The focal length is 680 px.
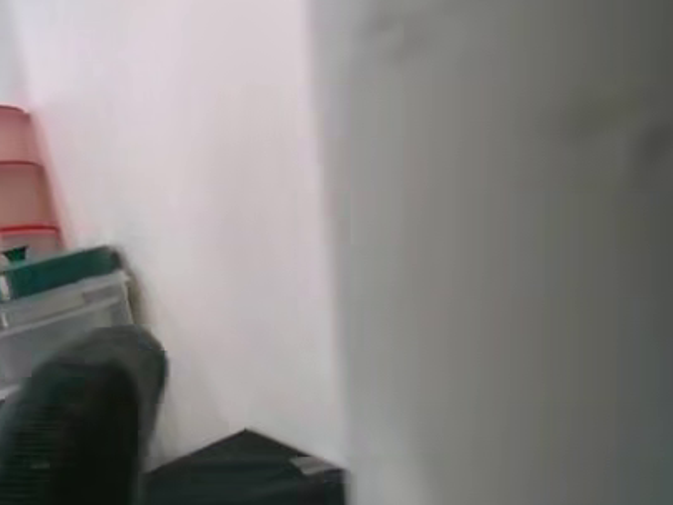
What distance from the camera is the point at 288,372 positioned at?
2.741 feet

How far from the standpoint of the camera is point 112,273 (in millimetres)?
1128

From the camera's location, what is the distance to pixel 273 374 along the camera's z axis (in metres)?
0.864

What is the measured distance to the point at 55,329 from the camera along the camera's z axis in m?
1.077

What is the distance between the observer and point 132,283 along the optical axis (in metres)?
1.174

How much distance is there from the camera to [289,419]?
0.855 m

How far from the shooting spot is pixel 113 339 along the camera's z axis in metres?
0.088
